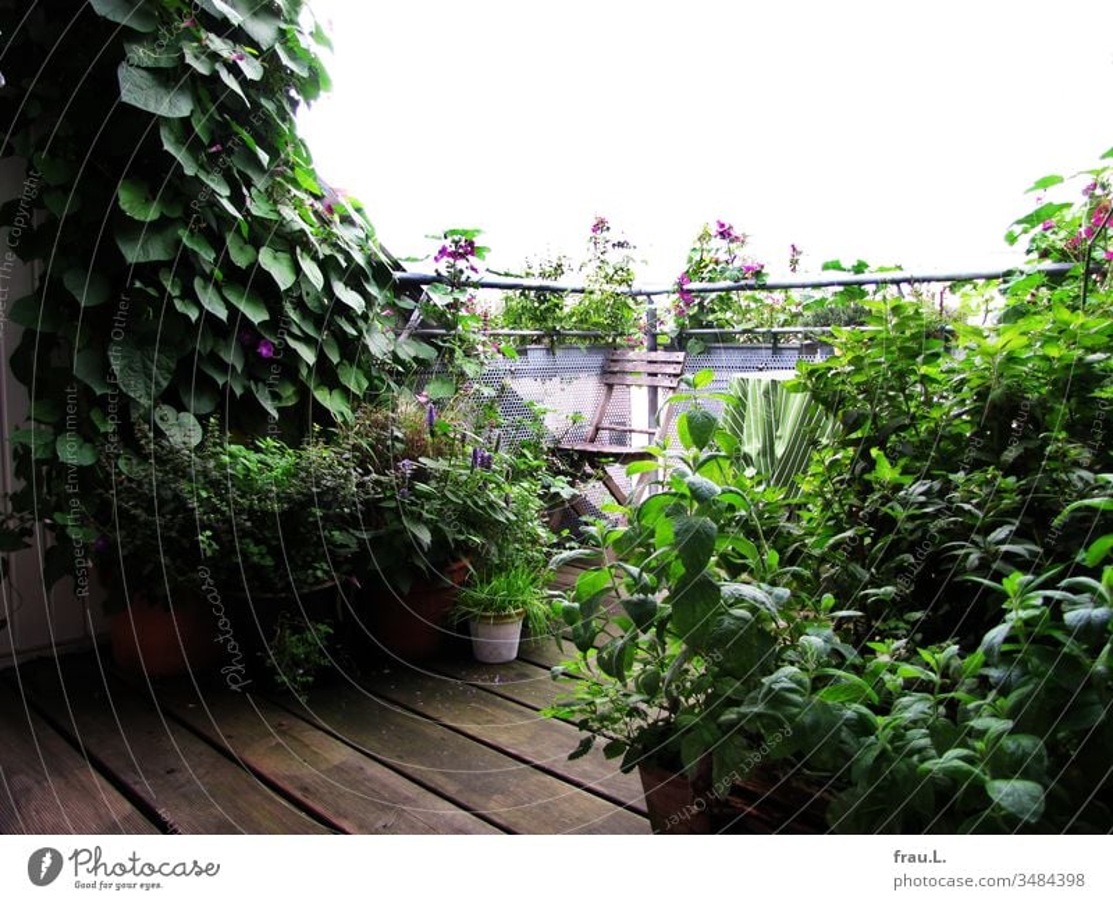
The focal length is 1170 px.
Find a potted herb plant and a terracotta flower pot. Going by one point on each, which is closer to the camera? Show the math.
Potted herb plant: at (686, 633), depth ≈ 189.5 cm
Terracotta flower pot: at (163, 637), depth ≈ 313.8 cm
Depths: 189.5 < 313.8
Answer: potted herb plant
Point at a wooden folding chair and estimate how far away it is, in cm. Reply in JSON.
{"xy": [603, 427], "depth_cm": 475.4}
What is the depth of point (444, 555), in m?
3.373
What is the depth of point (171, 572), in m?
3.012
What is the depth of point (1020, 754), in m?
1.632
